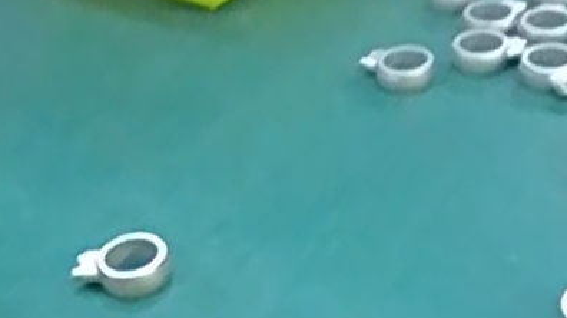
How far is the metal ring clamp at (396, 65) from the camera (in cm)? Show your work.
Opposite edges: (358, 64), (434, 64)
Real size ≈ 3.4 cm
Size in the image = 434 - 358 = 76 px
Focal length ≈ 1110 px
Distance from the camera = focal length * real size / size in the image = 1110 * 3.4 / 76 = 49.7 cm
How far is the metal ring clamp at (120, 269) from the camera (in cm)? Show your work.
Opposite edges: (71, 269), (170, 269)
Real size ≈ 3.6 cm
Size in the image = 170 - 71 = 99 px
Distance from the camera = focal length * real size / size in the image = 1110 * 3.6 / 99 = 40.4 cm
